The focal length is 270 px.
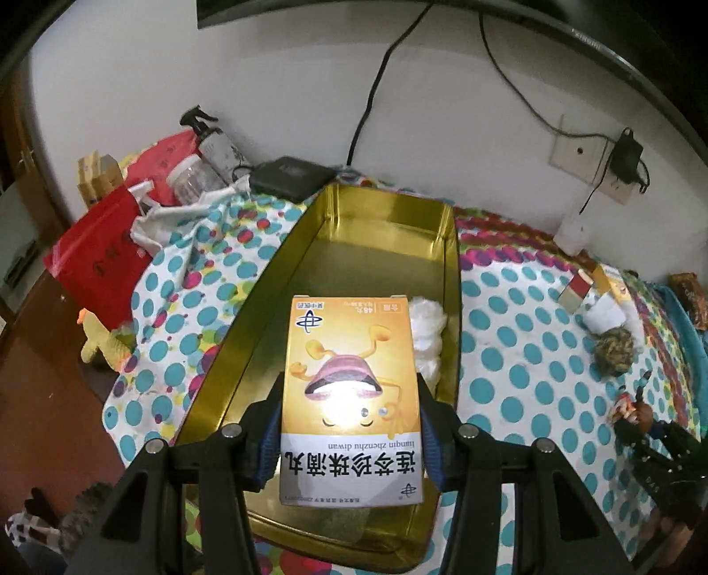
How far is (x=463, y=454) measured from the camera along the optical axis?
0.222 feet

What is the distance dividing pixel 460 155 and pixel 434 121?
0.06 metres

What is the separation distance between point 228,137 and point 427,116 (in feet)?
1.21

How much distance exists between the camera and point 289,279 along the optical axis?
0.870 ft

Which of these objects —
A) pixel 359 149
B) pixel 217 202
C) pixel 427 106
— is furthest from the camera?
pixel 359 149

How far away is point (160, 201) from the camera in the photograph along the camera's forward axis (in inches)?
14.59

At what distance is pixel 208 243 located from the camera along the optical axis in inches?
12.75

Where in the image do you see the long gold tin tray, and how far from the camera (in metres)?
(380, 212), 0.320 metres

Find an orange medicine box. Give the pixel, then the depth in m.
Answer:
[352, 393], 0.095 m

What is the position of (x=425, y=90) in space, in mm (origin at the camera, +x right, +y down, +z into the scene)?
(106, -297, 278)

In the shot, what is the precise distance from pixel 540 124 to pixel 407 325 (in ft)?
1.25

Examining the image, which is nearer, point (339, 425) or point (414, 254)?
point (339, 425)

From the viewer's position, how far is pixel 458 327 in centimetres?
17.8

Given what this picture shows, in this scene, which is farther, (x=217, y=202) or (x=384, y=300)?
(x=217, y=202)

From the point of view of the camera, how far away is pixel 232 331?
0.579ft

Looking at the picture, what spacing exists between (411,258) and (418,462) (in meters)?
0.25

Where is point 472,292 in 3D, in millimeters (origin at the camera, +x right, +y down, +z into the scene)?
(133, -13, 272)

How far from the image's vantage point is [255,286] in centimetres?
19.8

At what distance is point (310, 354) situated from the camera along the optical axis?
10.3 centimetres

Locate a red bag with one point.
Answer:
(96, 256)
